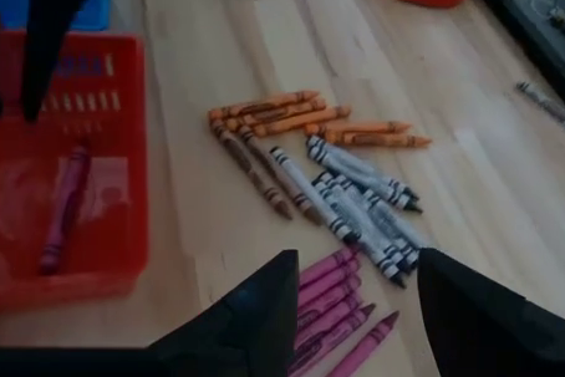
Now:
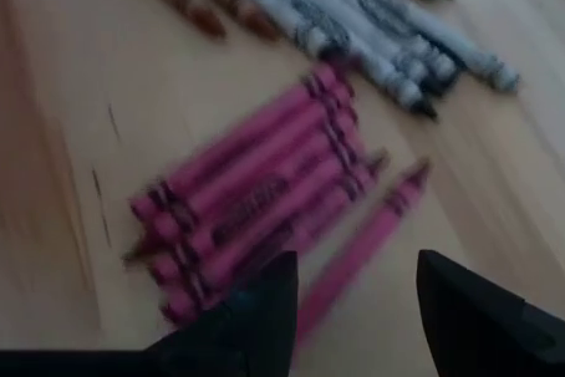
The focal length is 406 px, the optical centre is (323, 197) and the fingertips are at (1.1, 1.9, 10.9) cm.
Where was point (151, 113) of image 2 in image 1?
[246, 261]
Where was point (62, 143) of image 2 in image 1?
[193, 270]
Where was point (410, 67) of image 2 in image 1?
[393, 255]
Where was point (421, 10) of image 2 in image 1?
[402, 220]
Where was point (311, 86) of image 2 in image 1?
[337, 258]
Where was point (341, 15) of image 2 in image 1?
[358, 218]
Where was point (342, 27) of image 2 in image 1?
[358, 225]
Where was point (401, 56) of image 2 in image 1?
[388, 247]
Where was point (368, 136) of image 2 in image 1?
[366, 293]
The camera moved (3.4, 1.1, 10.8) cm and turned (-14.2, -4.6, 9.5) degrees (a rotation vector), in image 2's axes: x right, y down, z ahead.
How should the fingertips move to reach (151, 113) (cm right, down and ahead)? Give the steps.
In image 1: (246, 261)
Lens distortion: small
With the camera's turn undone = (246, 261) rotated by (14.2, 4.6, -9.5) degrees = (283, 169)
Parallax in x = 283 - 151 = 132 px
Pixels from centre = 283 - 323 = -40 px
Depth = (focal length × move right - pixels from centre × move ahead) / parallax = (406 × 3.4 - (-40) × 10.8) / 132 = (1380.4 - (-432)) / 132 = 1812.4 / 132 = 13.7 cm
Right of the camera = (x - centre x) × depth / focal length = (151 - 323) × 13.7 / 406 = -5.8 cm
Down from the camera = (y - centre y) × depth / focal length = (113 - 197) × 13.7 / 406 = -2.8 cm
Offset = (right, down, depth) - fingertips = (-5.8, -2.8, 13.7) - (1.1, 1.9, 10.9) = (-6.9, -4.7, 2.8) cm
Would closing now pinch that exact spot? no
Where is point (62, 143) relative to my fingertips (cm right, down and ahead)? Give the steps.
In image 1: (193, 270)
Lens distortion: small
With the camera's turn undone = (193, 270) rotated by (14.2, 4.6, -9.5) degrees = (235, 185)
Parallax in x = 235 - 62 = 173 px
Pixels from centre = 235 - 323 = -88 px
Depth = (focal length × move right - pixels from centre × move ahead) / parallax = (406 × 3.4 - (-88) × 10.8) / 173 = (1380.4 - (-950.4)) / 173 = 2330.8 / 173 = 13.5 cm
Right of the camera = (x - centre x) × depth / focal length = (62 - 323) × 13.5 / 406 = -8.7 cm
Down from the camera = (y - centre y) × depth / focal length = (143 - 197) × 13.5 / 406 = -1.8 cm
Offset = (right, down, depth) - fingertips = (-8.7, -1.8, 13.5) - (1.1, 1.9, 10.9) = (-9.8, -3.7, 2.6) cm
Would closing now pinch that exact spot? no
